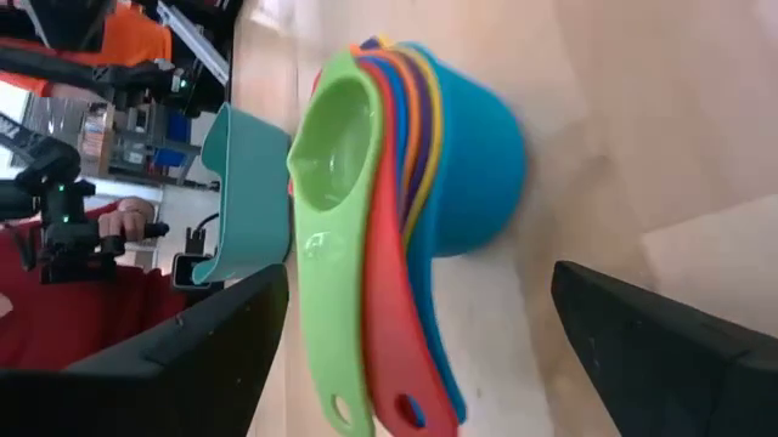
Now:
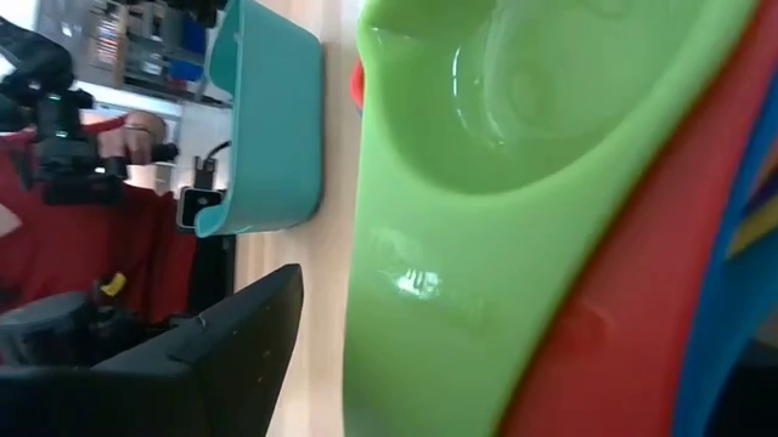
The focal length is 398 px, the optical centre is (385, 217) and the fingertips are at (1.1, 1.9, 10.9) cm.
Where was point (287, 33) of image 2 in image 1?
[262, 130]
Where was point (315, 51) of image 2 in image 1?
[283, 142]
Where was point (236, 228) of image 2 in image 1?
[224, 275]
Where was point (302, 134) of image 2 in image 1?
[274, 200]
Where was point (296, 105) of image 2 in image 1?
[269, 179]
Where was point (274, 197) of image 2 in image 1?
[254, 247]
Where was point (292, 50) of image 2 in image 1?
[266, 141]
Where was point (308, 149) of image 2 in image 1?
[279, 211]
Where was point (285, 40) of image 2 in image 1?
[261, 135]
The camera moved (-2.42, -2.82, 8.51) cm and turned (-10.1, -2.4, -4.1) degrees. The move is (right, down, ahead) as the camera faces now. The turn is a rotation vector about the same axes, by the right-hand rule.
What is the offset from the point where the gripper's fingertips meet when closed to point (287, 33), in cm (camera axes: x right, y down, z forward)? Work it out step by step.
In image 1: (262, 130)
Lens distortion: small, but the parallax is too slight for a reliable depth
Depth by eye ≈ 24.0 cm
Right of the camera = (x − centre x) × depth / focal length = (287 − 385) × 24.0 / 398 = -5.9 cm
Down from the camera = (y − centre y) × depth / focal length = (33 − 217) × 24.0 / 398 = -11.1 cm
Offset = (right, down, depth) − fingertips = (-5.9, -11.1, 24.0) − (1.1, 1.9, 10.9) = (-7.0, -13.0, 13.1) cm
Between the fingers? no
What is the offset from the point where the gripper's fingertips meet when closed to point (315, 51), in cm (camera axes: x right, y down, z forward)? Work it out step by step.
In image 1: (283, 142)
Lens distortion: small
Without the rotation = (283, 142) rotated by (10.1, 2.4, 4.1) degrees = (304, 60)
Parallax in x = 304 − 315 = -11 px
Pixels from centre = 304 − 385 = -81 px
Depth = (focal length × move right − pixels from centre × move ahead) / parallax = (398 × (-2.42) − (-81) × 8.51) / (-11) = (-963.16 − (-689.31)) / (-11) = -273.85 / (-11) = 24.9 cm
Right of the camera = (x − centre x) × depth / focal length = (315 − 385) × 24.9 / 398 = -4.4 cm
Down from the camera = (y − centre y) × depth / focal length = (51 − 217) × 24.9 / 398 = -10.4 cm
Offset = (right, down, depth) − fingertips = (-4.4, -10.4, 24.9) − (1.1, 1.9, 10.9) = (-5.5, -12.3, 14.0) cm
Between the fingers? no
